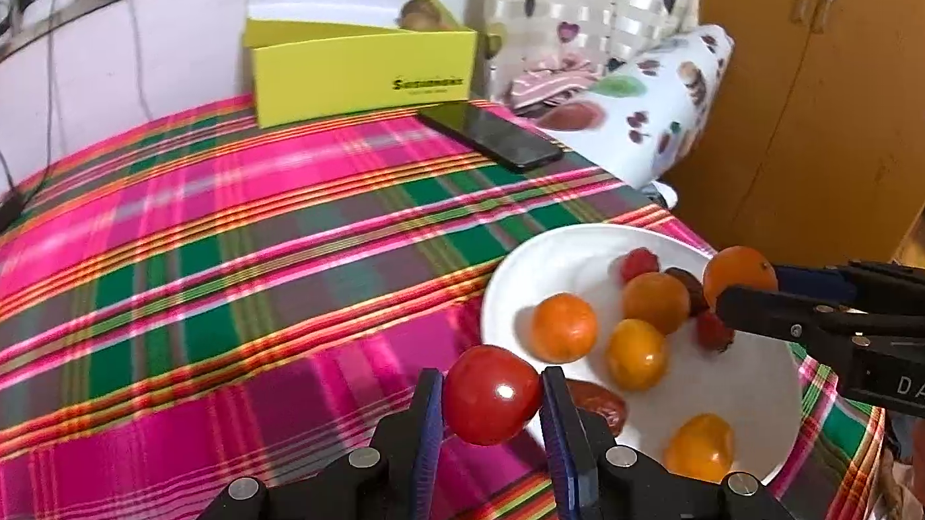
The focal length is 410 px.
Q1. Tallying items from right to left across the image, does the red tomato located at 491,395 get tallied before the mandarin located at 739,274?
A1. no

Q2. Which of the red tomato located at 491,395 or the mandarin located at 739,274 would a right-to-left scan of the image pass over first?
A2. the mandarin

Q3. Which vertical line of a 3x3 composition grid lies closer to the white plate located at 742,405: right or left?
A3. right

Q4. Facing the lens head-on, would the white plate located at 742,405 be off to your right or left?
A4. left

